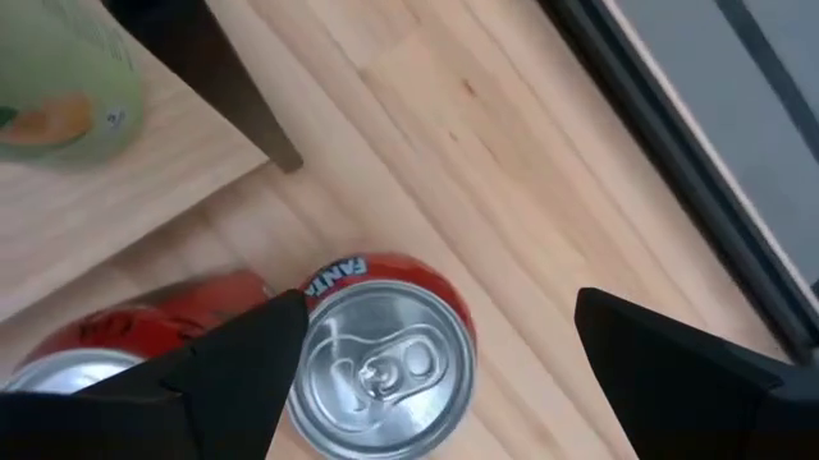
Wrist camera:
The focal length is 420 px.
what in-plane offset gets the end effector aligned with the red Fanta can seen at [378, 352] in the wrist cam view
[cm] 2 left, 2 down
